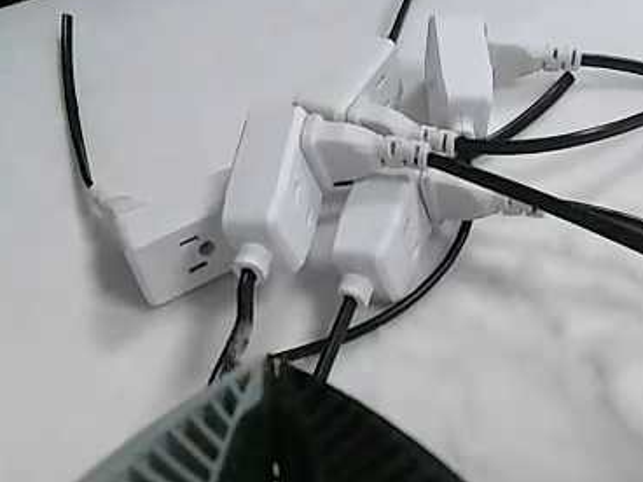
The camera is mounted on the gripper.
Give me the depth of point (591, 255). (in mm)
roughly 226 millimetres

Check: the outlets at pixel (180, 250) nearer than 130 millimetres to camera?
no

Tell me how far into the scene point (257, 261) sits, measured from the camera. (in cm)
roughly 21.1 centimetres

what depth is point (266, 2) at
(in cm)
roughly 31.7 centimetres

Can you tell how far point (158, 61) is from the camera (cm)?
roughly 30.4 centimetres

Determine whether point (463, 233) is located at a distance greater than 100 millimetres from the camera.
yes

